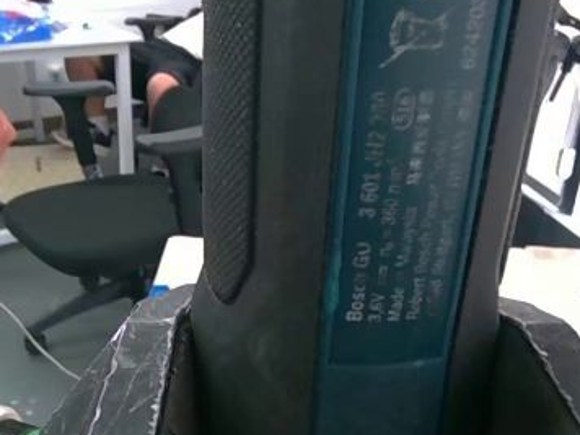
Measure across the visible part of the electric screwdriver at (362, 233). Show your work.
Real size ≈ 3.2 cm
Edges: (203, 228), (506, 238)
Size in the image = √((506 - 203)² + (238 - 228)²) = 303 px
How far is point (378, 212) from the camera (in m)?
0.061
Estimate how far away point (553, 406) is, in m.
0.065
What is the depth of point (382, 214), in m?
0.061
